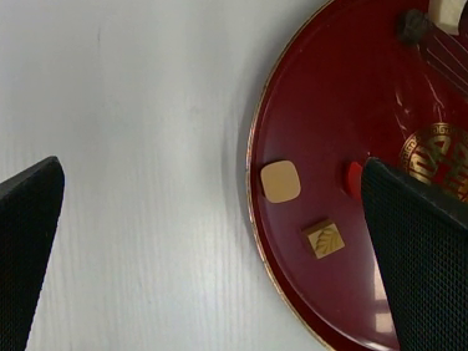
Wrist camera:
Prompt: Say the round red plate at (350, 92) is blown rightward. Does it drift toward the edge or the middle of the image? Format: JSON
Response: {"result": "the edge"}

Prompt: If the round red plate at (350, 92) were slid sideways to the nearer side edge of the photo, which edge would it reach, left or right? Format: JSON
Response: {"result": "right"}

